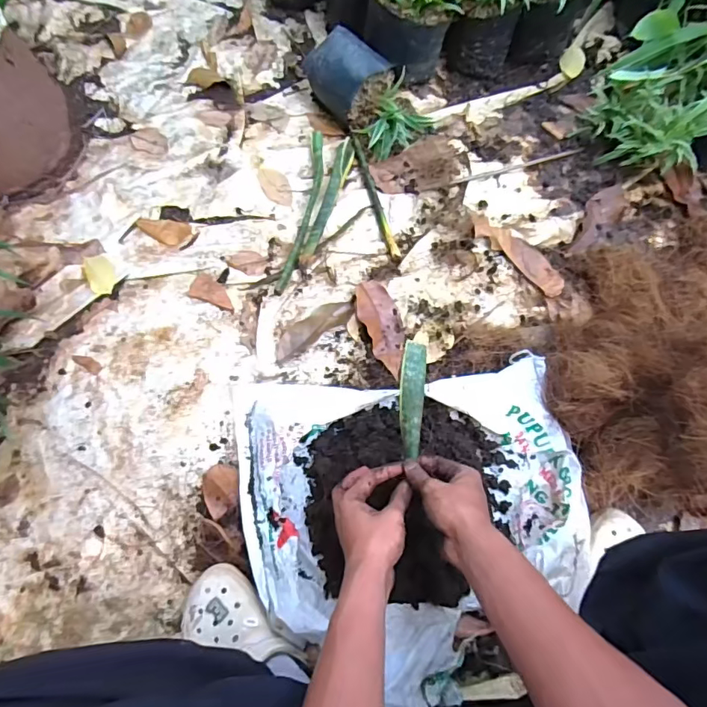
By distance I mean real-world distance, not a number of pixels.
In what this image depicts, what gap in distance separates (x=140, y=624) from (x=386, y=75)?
2.931ft

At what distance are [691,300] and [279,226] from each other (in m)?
0.631

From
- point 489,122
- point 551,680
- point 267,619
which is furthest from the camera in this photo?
point 489,122

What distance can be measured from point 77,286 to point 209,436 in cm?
31.7

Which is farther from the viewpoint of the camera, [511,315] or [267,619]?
[511,315]

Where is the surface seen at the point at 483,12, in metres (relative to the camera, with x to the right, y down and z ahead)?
(0.216, -0.569, 0.811)

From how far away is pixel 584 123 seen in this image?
2.892ft

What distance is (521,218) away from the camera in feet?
2.689

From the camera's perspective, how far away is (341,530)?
19.71 inches

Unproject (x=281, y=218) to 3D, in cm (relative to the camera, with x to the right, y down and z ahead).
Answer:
(-11.7, -21.9, 78.9)

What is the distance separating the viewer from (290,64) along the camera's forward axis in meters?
0.913

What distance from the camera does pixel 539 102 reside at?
35.46 inches

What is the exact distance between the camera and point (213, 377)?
2.314 ft

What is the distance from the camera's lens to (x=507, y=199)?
829 millimetres

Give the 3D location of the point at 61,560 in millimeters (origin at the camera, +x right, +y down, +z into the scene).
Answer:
(-381, 270, 635)

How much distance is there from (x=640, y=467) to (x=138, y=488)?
0.642 metres

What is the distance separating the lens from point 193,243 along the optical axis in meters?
0.769

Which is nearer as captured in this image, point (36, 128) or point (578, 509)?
point (578, 509)

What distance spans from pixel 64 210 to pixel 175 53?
1.212 ft

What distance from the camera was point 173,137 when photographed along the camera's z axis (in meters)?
0.834

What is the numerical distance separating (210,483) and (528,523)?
1.418ft

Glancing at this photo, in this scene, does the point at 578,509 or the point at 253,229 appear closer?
the point at 578,509

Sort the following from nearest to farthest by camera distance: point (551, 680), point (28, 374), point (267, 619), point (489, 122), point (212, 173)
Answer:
point (551, 680) → point (267, 619) → point (28, 374) → point (212, 173) → point (489, 122)
